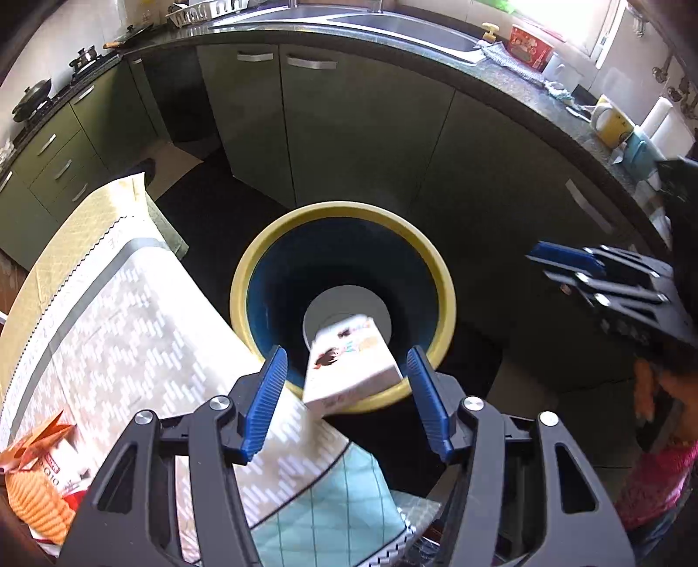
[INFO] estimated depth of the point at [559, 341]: 597 millimeters
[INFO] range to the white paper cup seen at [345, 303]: 387 millimeters
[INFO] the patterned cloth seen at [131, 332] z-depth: 186 millimeters
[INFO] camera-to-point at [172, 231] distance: 473 millimeters
